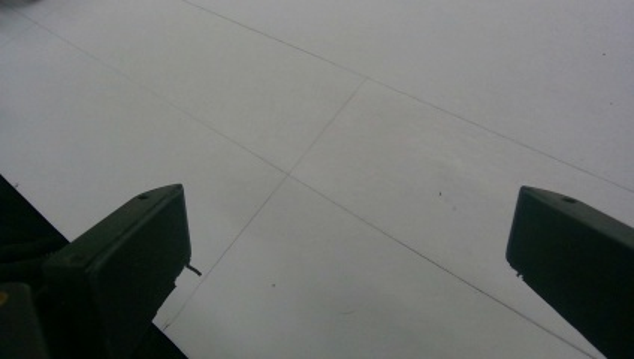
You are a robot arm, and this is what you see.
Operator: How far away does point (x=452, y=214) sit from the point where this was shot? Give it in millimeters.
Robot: 181 millimeters
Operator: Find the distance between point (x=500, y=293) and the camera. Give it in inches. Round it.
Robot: 6 inches
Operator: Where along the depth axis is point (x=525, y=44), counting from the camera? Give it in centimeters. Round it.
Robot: 23 centimeters
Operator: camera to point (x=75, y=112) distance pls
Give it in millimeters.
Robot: 249 millimeters
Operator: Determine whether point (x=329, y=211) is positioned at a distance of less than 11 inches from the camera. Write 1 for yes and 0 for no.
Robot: 1
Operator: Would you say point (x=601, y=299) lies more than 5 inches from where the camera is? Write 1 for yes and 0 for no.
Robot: 0
